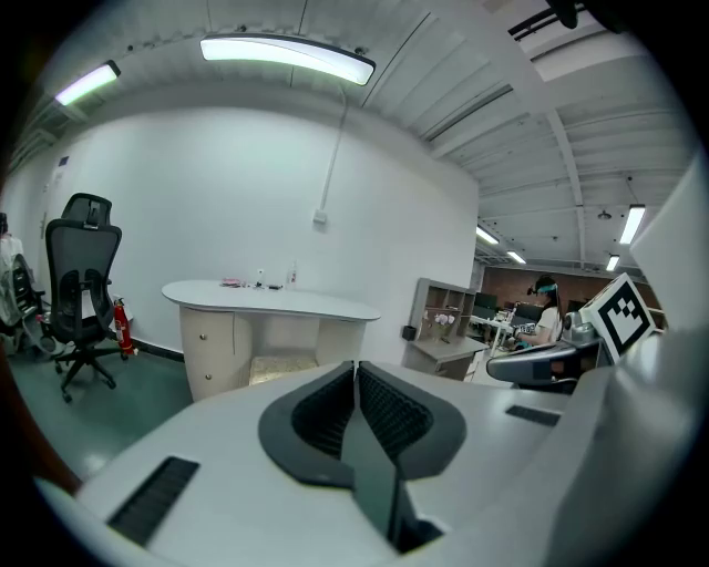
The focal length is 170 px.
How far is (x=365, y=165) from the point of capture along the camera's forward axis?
1225 millimetres

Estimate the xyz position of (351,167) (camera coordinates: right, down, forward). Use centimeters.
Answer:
(-2.8, -91.8, 119.1)

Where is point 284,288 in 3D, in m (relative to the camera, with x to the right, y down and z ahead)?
(-0.491, 0.047, 1.101)

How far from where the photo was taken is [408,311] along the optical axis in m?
1.50

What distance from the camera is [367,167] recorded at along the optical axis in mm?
1234

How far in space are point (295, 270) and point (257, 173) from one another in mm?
761

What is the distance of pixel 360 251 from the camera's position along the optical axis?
1.28 m

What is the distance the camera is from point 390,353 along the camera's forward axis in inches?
58.37

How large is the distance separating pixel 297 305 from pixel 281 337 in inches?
19.88

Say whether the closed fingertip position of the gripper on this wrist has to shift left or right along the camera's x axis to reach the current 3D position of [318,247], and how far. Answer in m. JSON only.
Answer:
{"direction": "left", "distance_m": 0.272}

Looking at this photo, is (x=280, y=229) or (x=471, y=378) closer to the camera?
(x=280, y=229)

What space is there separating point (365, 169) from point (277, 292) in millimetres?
1171

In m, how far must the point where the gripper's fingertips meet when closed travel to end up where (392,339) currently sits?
1.48

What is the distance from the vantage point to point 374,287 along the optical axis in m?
1.35

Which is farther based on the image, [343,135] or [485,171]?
[485,171]

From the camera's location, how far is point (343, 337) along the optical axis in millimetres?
850

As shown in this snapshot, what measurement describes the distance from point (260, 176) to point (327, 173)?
48.8 centimetres

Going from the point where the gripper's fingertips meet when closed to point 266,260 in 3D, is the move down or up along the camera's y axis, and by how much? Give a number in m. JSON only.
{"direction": "up", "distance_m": 0.195}

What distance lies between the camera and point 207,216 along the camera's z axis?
870 mm

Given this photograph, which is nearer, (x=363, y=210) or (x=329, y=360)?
(x=329, y=360)

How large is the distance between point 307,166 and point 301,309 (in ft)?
3.42

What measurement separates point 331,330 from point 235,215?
3.242 ft

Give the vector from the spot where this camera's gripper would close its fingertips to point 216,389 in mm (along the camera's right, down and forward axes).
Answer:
(-675, 467, 472)

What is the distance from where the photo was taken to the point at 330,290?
4.033 ft

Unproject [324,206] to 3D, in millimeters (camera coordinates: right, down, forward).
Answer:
(-228, -553, 1153)
